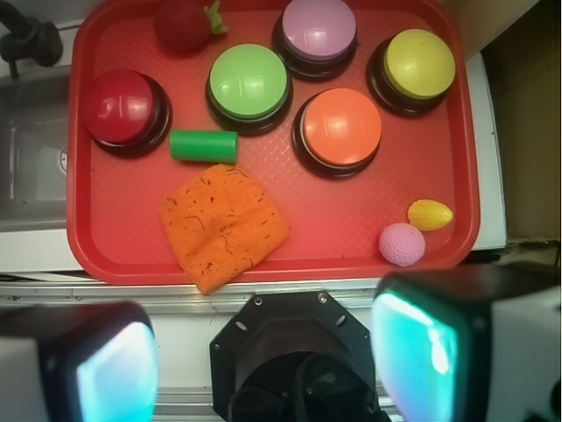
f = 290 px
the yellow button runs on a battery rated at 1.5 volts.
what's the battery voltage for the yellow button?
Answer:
1.5 volts
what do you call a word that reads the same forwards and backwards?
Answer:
it's called a palindrome.
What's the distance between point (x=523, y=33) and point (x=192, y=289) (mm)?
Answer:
roughly 433 millimetres
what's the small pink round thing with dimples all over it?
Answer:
a golf ball
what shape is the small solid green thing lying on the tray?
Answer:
a cylinder
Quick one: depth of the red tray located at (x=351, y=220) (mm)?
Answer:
roughly 292 millimetres
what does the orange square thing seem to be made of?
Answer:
it looks like it's made of fabric.
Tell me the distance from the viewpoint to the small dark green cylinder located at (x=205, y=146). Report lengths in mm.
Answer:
roughly 262 millimetres
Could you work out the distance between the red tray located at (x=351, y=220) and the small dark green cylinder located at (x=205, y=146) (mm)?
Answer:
roughly 160 millimetres
